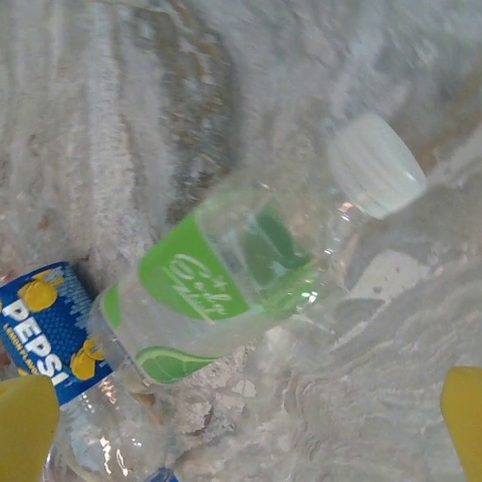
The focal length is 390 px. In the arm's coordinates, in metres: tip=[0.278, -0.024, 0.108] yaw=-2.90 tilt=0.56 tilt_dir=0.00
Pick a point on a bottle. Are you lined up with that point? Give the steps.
Bottle: pixel (258, 255)
Where the gripper would land: (362, 262)
Gap right in the picture ≈ -0.022 m
Gap up in the picture ≈ 0.016 m
Picture right, in the arm's axes = (cos(yaw), sin(yaw)) = (cos(-2.90), sin(-2.90)) = (-0.971, -0.239)
Picture up, in the arm's axes = (-sin(yaw), cos(yaw)) = (0.239, -0.971)
Move = gap right × picture right + gap up × picture up = -0.022 × (-0.971, -0.239) + 0.016 × (0.239, -0.971) = (0.025, -0.010) m
Goal = tip + move = (0.278, -0.024) + (0.025, -0.010) = (0.303, -0.034) m
Distance to move = √(0.025² + (-0.010)²) = 0.027 m
Lined up (within 0.02 m)? 0.027 ≥ 0.02, so no
